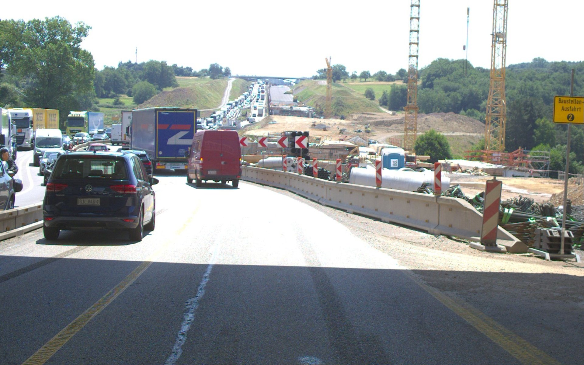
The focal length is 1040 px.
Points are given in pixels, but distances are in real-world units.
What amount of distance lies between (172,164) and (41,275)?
50.0m

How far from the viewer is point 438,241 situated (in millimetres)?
20063

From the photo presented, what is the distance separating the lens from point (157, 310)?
10581 millimetres

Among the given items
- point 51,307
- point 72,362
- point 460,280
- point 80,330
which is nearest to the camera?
point 72,362

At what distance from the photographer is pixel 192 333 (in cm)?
932

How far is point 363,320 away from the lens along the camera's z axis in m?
10.1

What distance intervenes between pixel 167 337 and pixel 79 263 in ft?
20.8

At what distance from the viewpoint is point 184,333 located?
30.4 ft

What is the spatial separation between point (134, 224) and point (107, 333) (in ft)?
28.9

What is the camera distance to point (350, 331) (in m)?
9.43

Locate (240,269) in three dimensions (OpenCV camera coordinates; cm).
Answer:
(-70, 127, 1463)

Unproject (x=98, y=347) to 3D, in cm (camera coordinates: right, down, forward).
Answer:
(-156, 136, 848)

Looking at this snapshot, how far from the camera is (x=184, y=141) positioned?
207 ft

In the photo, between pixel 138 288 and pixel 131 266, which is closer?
pixel 138 288

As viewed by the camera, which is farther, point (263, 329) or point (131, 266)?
point (131, 266)

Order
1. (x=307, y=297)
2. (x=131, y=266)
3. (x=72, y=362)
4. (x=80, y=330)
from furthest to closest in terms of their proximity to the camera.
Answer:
(x=131, y=266) > (x=307, y=297) > (x=80, y=330) > (x=72, y=362)

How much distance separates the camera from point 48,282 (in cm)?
1270

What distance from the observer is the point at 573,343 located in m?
9.04

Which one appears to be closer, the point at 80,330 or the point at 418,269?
the point at 80,330

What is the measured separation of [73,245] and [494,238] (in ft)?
23.8

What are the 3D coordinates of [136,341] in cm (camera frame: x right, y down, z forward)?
(-130, 137, 884)

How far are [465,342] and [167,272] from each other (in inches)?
236

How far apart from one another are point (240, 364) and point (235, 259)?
8.47 meters
